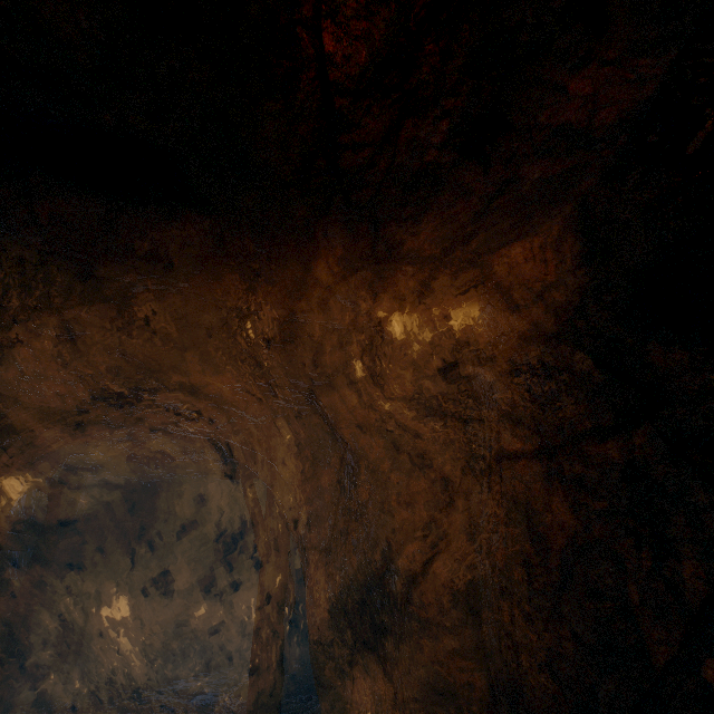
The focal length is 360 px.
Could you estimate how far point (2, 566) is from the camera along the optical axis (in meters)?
6.73

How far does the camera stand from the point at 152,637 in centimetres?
876

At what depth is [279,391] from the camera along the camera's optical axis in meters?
4.68

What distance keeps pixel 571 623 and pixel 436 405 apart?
1999 mm

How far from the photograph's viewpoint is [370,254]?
2523 mm

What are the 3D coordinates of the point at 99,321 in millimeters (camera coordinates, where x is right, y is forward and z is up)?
(-2314, 3213, 316)

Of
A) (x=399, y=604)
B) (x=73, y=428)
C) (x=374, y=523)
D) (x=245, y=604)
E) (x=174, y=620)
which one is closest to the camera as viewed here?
(x=399, y=604)

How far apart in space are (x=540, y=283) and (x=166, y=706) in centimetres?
964

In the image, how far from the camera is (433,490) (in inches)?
137

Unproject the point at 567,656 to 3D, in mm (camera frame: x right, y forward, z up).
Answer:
(1192, 2023, -1698)

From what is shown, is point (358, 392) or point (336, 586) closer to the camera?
point (358, 392)

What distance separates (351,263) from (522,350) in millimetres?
1411

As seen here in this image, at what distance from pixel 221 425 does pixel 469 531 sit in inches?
157

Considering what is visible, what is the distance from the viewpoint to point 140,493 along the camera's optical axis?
10.1m

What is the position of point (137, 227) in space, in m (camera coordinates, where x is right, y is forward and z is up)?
(-1.35, 2.20, 0.80)

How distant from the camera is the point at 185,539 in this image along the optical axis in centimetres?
988

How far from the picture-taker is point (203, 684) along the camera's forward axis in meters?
8.46

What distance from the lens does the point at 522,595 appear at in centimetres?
232

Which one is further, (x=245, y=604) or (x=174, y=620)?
(x=245, y=604)

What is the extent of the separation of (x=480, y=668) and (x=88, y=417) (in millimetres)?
5404

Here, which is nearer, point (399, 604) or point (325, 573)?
point (399, 604)

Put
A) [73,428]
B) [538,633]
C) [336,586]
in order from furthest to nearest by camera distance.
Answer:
[73,428]
[336,586]
[538,633]

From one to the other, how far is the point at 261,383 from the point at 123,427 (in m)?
3.07
